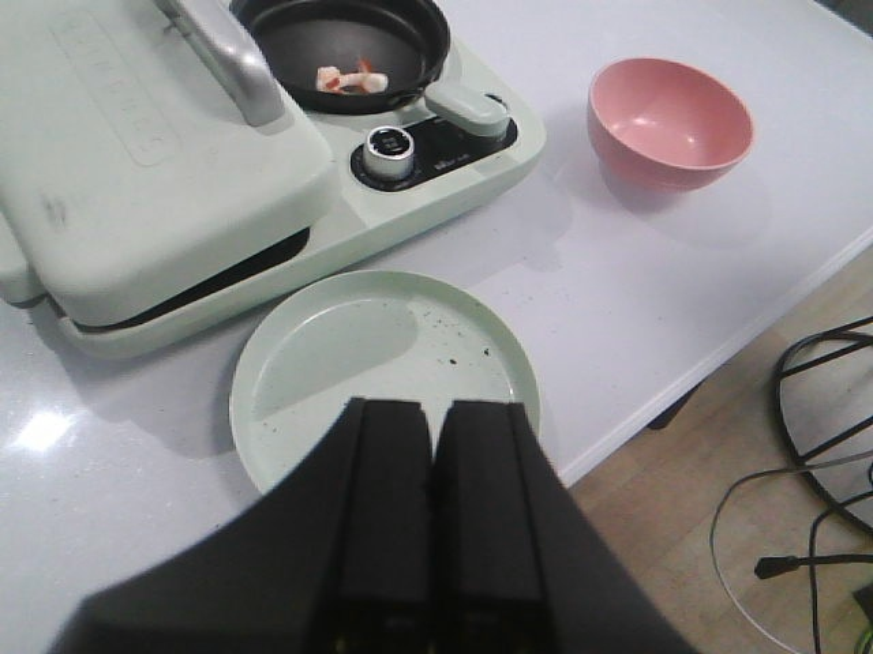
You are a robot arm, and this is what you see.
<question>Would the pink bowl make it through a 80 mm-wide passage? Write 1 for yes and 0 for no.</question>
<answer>0</answer>
